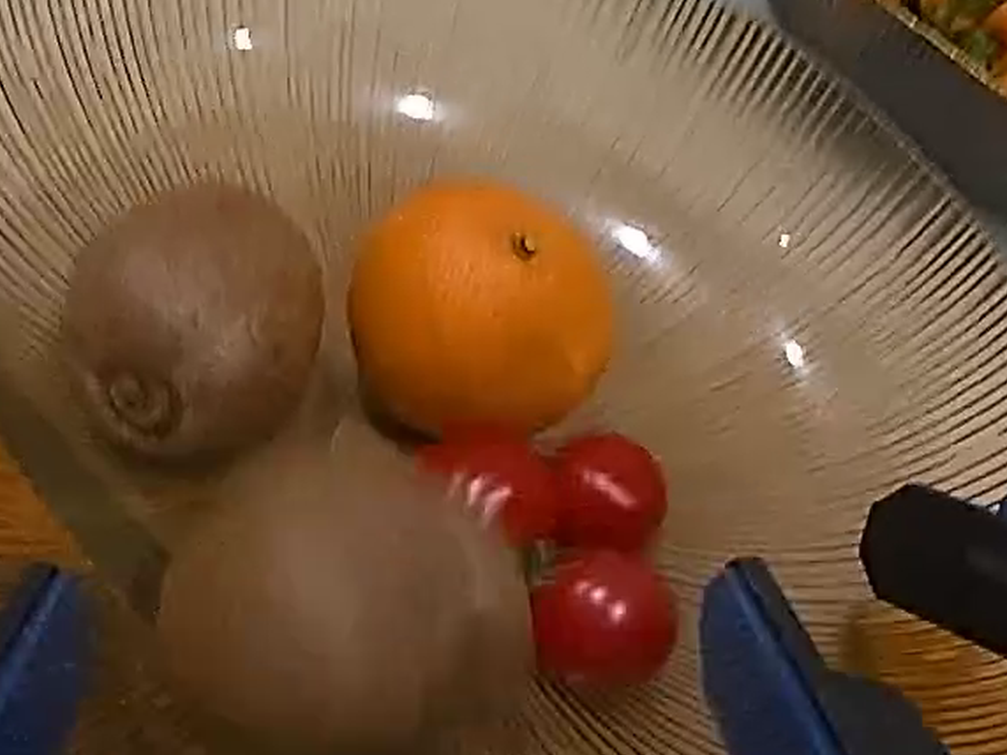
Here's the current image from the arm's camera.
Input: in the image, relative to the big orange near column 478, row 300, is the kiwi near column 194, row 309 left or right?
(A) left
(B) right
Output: (A)
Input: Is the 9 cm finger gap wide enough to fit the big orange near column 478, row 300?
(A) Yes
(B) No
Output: (A)
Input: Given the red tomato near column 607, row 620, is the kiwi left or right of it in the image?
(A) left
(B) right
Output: (A)
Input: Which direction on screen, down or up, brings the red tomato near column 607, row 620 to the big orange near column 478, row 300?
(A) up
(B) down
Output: (A)
